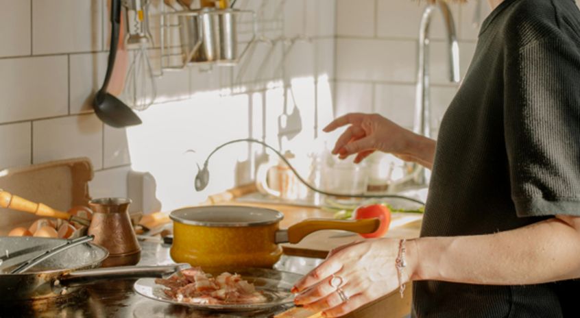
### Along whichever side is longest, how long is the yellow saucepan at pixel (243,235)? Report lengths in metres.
0.30

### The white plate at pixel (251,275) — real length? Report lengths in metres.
0.23

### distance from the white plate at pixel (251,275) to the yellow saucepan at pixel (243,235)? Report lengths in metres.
0.06

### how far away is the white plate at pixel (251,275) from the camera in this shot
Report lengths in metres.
1.52

